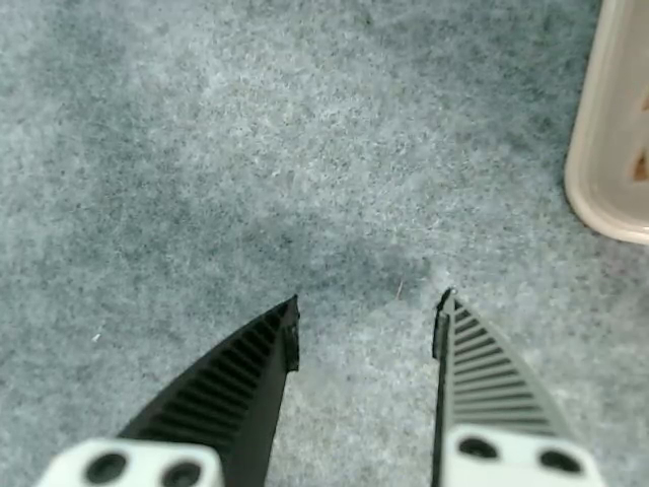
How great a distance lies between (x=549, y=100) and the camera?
130 mm

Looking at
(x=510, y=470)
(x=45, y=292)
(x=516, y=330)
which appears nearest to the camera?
(x=510, y=470)

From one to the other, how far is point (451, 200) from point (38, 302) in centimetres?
13.9

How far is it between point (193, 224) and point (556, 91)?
0.114m

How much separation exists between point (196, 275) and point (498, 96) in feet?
0.346

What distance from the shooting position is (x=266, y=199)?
0.142 meters

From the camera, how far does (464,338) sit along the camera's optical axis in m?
0.104

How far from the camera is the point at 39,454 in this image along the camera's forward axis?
6.11 inches

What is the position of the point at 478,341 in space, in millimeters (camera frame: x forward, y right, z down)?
(103, 35, 22)

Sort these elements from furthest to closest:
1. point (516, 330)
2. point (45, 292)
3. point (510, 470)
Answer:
1. point (45, 292)
2. point (516, 330)
3. point (510, 470)

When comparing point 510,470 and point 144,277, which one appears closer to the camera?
point 510,470

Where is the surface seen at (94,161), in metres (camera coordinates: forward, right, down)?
(0.151, -0.075, -0.027)

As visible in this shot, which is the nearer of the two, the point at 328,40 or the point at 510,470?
the point at 510,470

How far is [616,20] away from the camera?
12.7 centimetres

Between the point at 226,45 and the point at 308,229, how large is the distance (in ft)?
0.208

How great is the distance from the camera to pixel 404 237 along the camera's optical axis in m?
0.135

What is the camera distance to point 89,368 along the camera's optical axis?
15.2 cm

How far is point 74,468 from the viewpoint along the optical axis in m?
0.070

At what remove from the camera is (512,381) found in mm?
90

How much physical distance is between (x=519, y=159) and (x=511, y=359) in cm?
6.2

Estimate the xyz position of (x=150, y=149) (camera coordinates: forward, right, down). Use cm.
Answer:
(14.8, -5.6, -3.0)

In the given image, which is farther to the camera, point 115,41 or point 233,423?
point 115,41

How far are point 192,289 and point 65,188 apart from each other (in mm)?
56
